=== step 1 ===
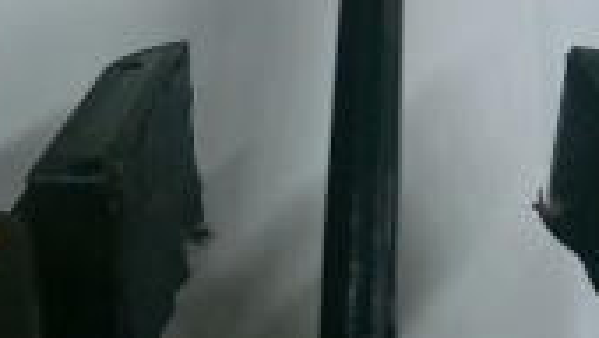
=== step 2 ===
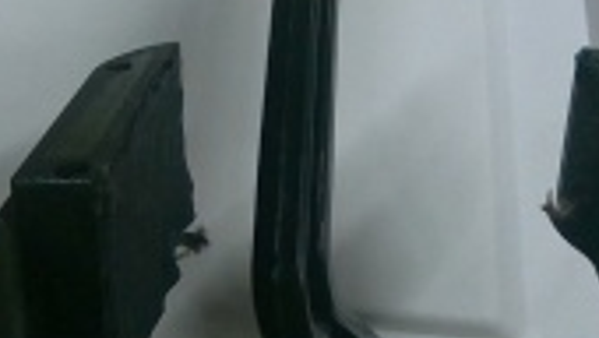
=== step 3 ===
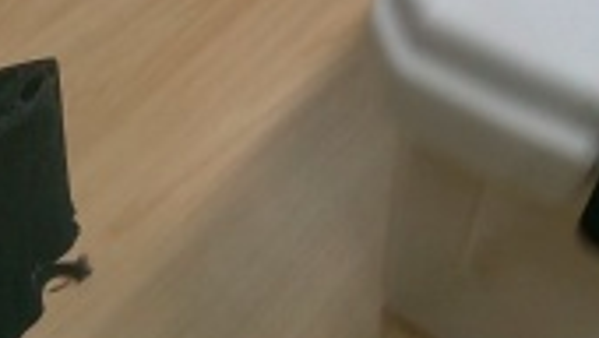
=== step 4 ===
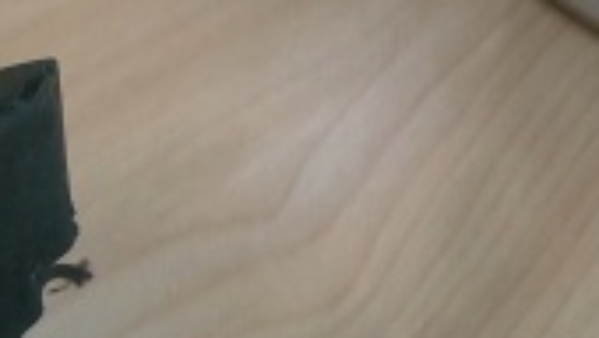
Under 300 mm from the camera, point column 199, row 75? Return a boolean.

True

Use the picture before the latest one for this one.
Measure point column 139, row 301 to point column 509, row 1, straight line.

170 mm.

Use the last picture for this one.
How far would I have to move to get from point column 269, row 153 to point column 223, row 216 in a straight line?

20 mm.

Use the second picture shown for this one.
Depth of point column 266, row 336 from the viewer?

90 mm.

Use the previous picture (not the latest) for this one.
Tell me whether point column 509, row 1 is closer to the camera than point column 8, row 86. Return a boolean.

False

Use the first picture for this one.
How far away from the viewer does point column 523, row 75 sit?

142 mm.

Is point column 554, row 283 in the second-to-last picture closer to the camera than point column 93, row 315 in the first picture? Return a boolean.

False

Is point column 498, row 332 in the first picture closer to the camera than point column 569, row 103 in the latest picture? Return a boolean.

True

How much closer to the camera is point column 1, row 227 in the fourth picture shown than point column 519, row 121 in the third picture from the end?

69 mm.

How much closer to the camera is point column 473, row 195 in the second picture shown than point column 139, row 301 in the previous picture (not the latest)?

128 mm.

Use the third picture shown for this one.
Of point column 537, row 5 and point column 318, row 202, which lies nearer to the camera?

Point column 537, row 5.

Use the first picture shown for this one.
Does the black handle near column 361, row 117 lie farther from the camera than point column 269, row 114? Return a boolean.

False

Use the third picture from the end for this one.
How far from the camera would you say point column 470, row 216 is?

141 mm.

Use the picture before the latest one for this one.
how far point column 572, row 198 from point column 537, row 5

41 mm.

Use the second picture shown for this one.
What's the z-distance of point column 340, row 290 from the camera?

132 mm.

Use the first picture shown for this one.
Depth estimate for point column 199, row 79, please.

126 mm.

